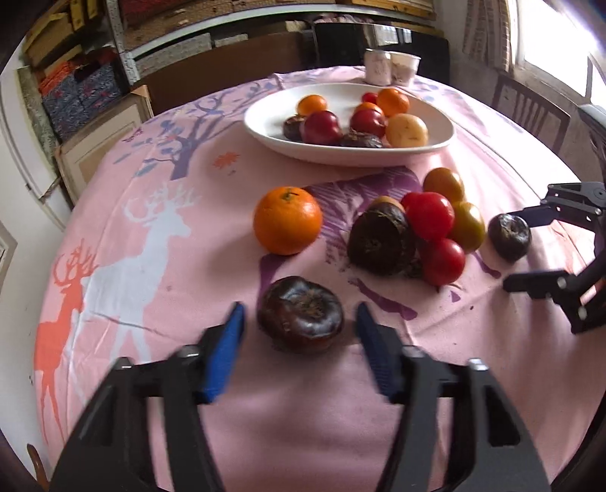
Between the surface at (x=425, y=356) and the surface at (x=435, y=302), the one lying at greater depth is the surface at (x=435, y=302).
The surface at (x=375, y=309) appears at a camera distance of 12.9 cm.
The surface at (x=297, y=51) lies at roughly 86.5 cm from the camera.
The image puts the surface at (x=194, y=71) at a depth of 79.6 cm.
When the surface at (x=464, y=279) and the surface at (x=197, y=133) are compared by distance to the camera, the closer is the surface at (x=464, y=279).
